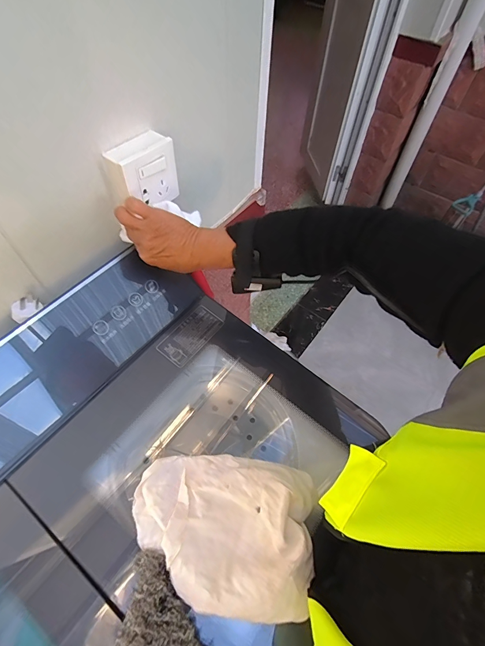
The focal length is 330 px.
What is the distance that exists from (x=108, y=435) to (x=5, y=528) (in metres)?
0.56

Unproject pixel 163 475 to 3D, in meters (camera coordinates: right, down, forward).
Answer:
(-0.093, 0.180, 0.390)

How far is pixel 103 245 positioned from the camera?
1.620ft

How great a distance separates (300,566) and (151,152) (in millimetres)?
507

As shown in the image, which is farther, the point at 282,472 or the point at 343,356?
the point at 343,356

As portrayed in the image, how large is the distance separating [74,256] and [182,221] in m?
0.17

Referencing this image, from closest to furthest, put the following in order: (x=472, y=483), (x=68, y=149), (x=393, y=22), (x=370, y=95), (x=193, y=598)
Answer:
(x=472, y=483) < (x=193, y=598) < (x=68, y=149) < (x=393, y=22) < (x=370, y=95)

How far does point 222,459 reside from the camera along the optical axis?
404mm

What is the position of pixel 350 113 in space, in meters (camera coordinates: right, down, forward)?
(0.573, -1.116, 1.760)

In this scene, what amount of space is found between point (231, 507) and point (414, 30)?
1924 mm

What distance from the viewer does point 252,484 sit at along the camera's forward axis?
373 millimetres

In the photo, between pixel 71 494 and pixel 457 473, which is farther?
pixel 71 494

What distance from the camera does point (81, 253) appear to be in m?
0.48

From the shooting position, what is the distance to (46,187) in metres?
0.39

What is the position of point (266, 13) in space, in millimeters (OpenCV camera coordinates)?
(38, -496, 529)

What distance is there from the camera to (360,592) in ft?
0.91

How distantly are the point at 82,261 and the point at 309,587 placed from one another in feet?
1.62

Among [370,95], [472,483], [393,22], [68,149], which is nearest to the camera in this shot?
[472,483]

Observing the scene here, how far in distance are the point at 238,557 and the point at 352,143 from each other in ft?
6.82

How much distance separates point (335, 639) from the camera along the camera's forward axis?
0.26 m

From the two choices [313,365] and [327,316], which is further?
[327,316]

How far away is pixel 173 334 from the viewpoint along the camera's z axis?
1.656ft

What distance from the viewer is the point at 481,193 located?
5.431ft
